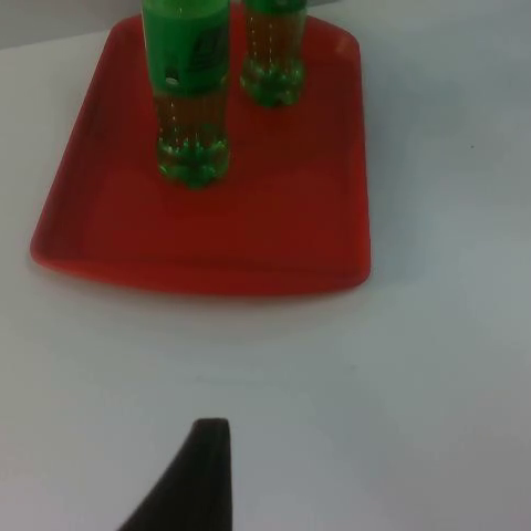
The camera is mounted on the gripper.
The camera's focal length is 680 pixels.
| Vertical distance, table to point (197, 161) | 30 mm |
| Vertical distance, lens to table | 390 mm |
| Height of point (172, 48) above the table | 136 mm |
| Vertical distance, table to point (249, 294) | 22 mm |
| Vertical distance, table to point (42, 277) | 0 mm |
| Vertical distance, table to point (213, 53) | 129 mm |
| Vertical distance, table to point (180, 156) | 35 mm |
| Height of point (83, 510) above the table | 0 mm |
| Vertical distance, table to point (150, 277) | 25 mm |
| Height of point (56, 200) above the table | 16 mm |
